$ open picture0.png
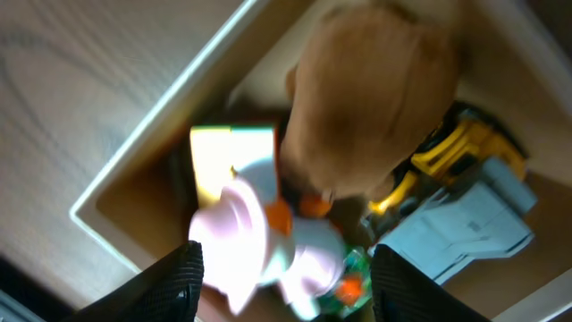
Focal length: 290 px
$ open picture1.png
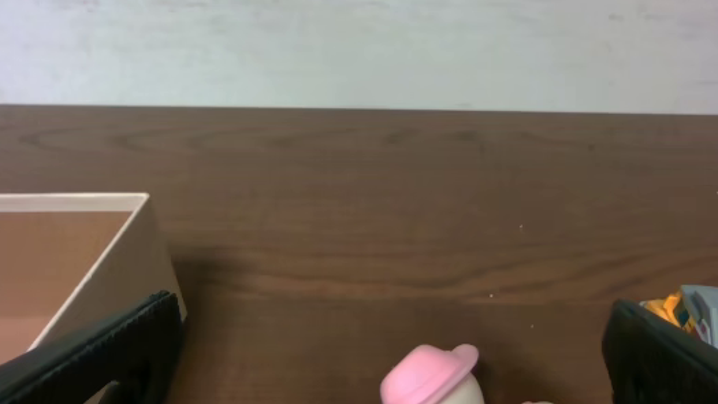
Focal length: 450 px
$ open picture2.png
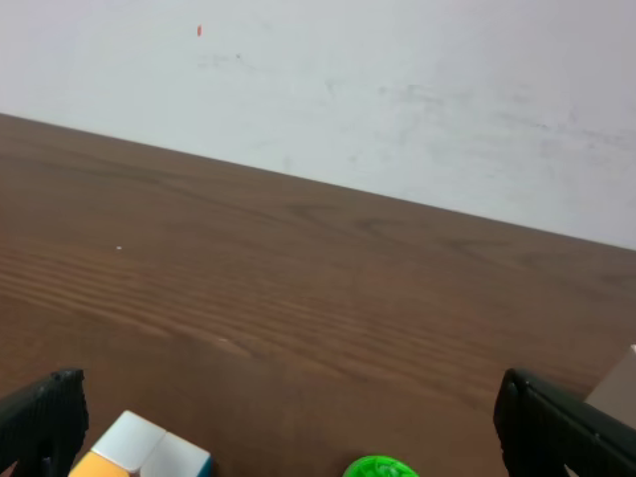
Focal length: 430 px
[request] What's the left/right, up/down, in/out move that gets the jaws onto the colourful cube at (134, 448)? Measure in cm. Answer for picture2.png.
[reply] The fingertips need to go 6.9 cm left, 10.1 cm down and 6.3 cm forward.
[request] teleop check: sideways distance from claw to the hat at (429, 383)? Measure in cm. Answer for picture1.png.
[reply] Probably 2.1 cm right.
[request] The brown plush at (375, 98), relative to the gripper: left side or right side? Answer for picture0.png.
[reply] Looks like right.
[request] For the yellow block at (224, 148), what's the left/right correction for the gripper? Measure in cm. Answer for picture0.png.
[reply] Looks like 3.5 cm left.
